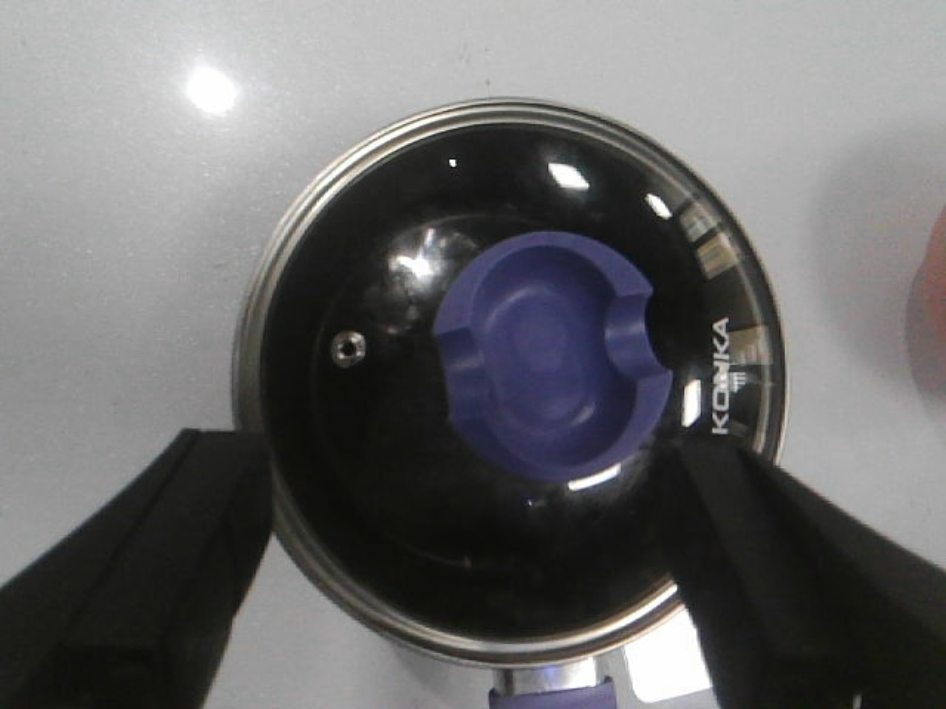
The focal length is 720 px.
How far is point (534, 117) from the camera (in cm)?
23.4
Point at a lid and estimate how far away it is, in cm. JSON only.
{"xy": [507, 302], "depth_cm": 18.3}
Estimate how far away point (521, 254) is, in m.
0.182
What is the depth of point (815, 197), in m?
0.341
